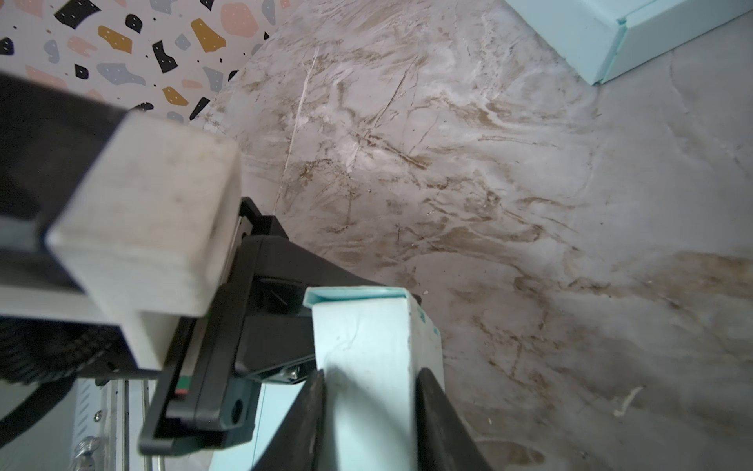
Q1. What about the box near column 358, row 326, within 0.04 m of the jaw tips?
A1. yes

